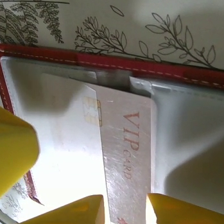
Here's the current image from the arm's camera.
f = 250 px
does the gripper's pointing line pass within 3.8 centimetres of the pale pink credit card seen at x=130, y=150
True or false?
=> true
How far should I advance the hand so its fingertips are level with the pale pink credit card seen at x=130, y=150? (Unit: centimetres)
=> It's 1.4 centimetres.
